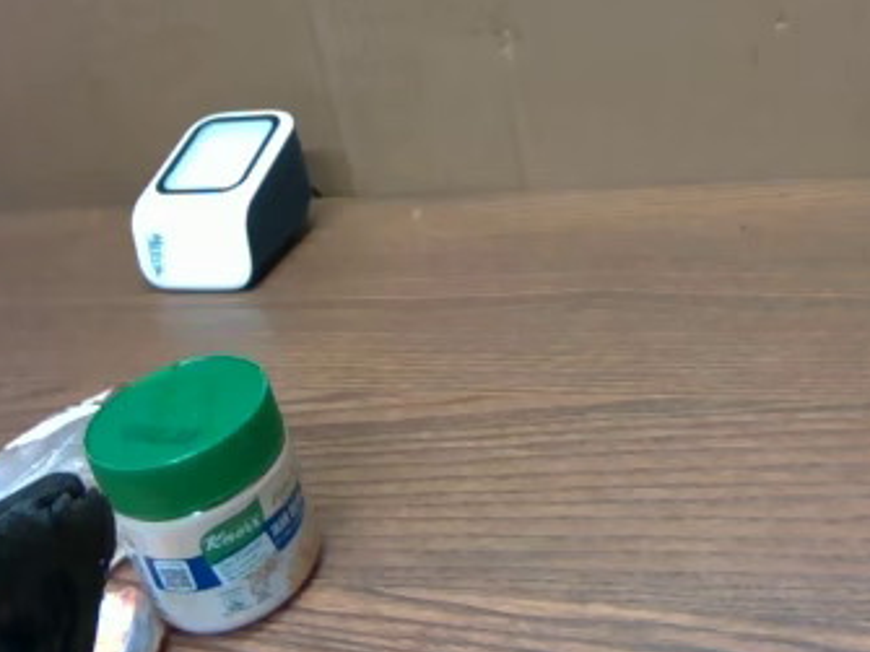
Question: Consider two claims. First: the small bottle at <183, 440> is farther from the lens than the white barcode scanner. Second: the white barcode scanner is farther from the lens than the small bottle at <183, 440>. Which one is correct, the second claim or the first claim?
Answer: the second claim

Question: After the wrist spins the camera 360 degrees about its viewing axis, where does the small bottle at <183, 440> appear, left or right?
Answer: left

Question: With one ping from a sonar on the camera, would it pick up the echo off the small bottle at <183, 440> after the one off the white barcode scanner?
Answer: no

